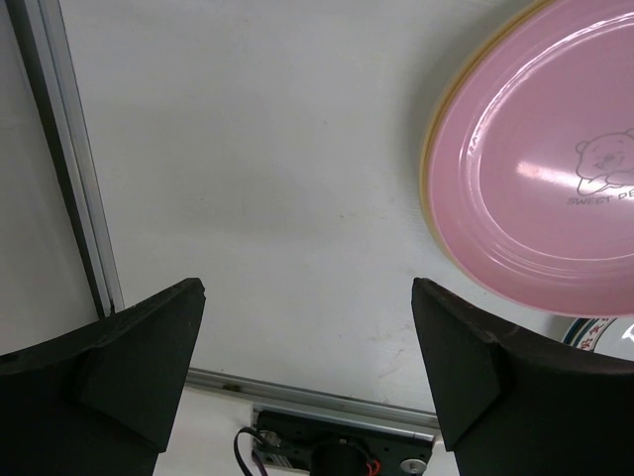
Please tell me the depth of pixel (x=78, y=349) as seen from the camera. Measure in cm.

roughly 8.1 centimeters

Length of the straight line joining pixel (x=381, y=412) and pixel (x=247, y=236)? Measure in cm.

roughly 24.1 centimeters

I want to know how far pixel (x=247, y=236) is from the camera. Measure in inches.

roughly 12.5 inches

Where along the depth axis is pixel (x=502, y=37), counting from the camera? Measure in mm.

roughly 190 millimeters

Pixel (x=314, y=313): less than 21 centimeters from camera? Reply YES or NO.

NO

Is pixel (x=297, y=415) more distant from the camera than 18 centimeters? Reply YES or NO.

YES

